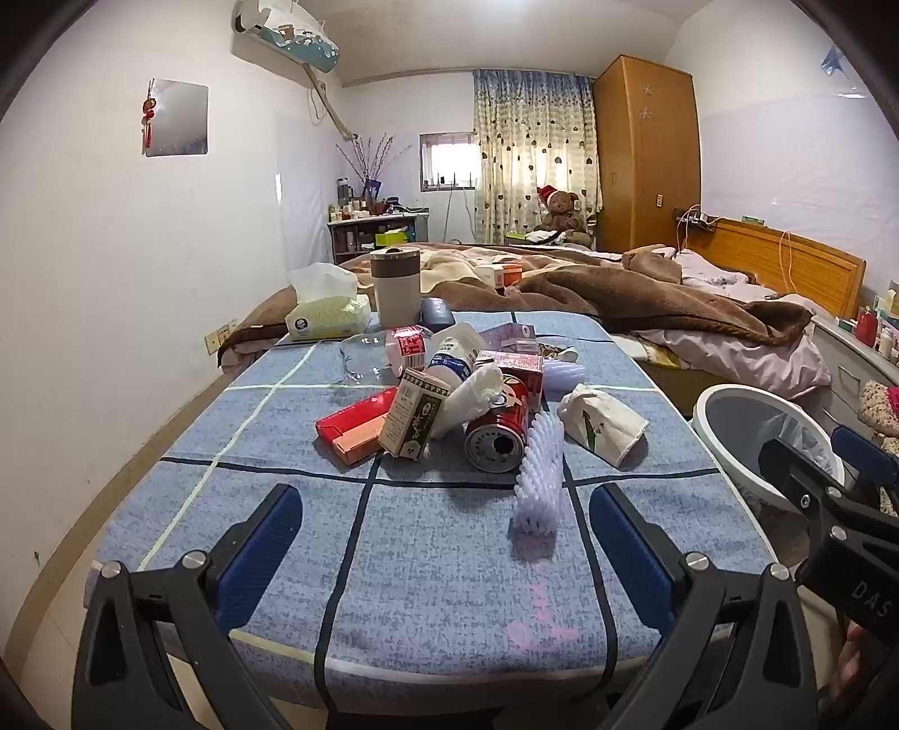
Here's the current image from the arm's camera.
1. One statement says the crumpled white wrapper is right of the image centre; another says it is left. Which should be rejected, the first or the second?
the second
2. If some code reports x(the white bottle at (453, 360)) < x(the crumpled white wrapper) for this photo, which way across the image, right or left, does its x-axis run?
right
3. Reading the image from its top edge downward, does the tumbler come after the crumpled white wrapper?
no
